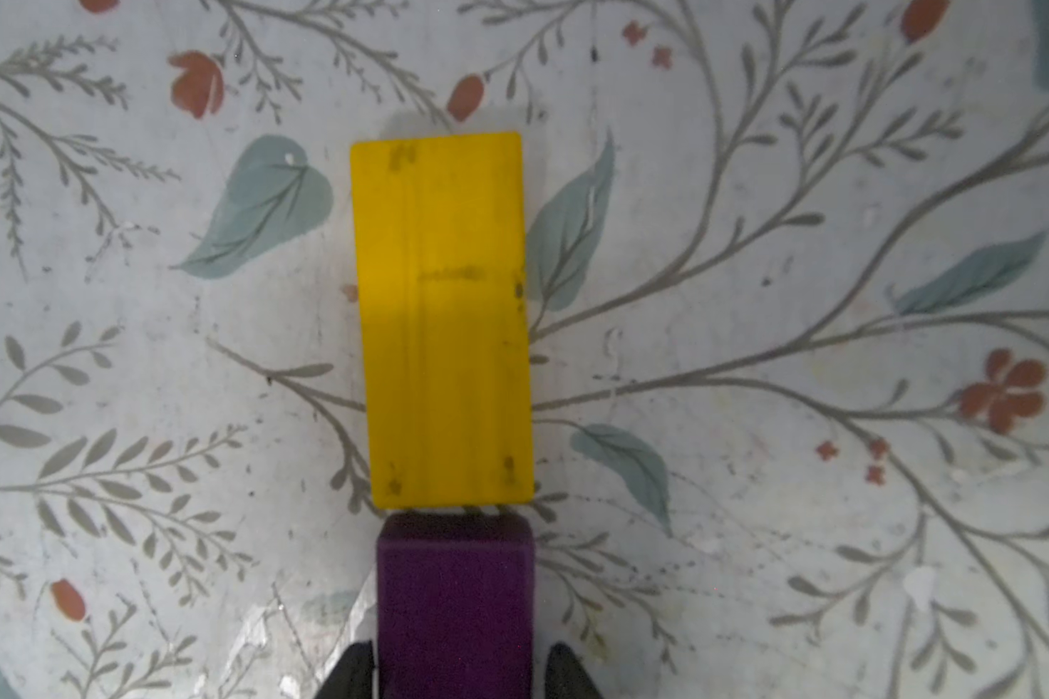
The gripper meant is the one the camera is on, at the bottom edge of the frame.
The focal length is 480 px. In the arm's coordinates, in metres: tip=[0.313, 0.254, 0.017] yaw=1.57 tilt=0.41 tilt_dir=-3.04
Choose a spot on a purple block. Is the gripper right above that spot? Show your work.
Purple block: pixel (454, 662)
Spot straight below the gripper: (465, 673)
Gap right in the image ≈ -0.002 m
Gap up in the image ≈ 0.007 m
Image right, in the arm's axes = (cos(yaw), sin(yaw)) = (cos(1.57), sin(1.57)) = (0.001, 1.000)
Image up, in the arm's axes = (-sin(yaw), cos(yaw)) = (-1.000, 0.001)
Move = gap right * image right + gap up * image up = -0.002 * (0.001, 1.000) + 0.007 * (-1.000, 0.001) = (-0.007, -0.002) m
Target = tip + move = (0.313, 0.254) + (-0.007, -0.002) = (0.306, 0.252) m
Distance to move = sqrt((-0.007)^2 + (-0.002)^2) = 0.007 m
Lined up (within 0.02 m)? 0.007 < 0.02, so yes
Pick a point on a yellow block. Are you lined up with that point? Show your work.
Yellow block: pixel (445, 320)
Spot straight below the gripper: (465, 673)
Gap right in the image ≈ -0.003 m
Gap up in the image ≈ 0.064 m
Image right, in the arm's axes = (cos(yaw), sin(yaw)) = (cos(1.57), sin(1.57)) = (0.001, 1.000)
Image up, in the arm's axes = (-sin(yaw), cos(yaw)) = (-1.000, 0.001)
Move = gap right * image right + gap up * image up = -0.003 * (0.001, 1.000) + 0.064 * (-1.000, 0.001) = (-0.064, -0.003) m
Target = tip + move = (0.313, 0.254) + (-0.064, -0.003) = (0.249, 0.251) m
Distance to move = sqrt((-0.064)^2 + (-0.003)^2) = 0.064 m
Lined up (within 0.02 m)? 0.064 >= 0.02, so no
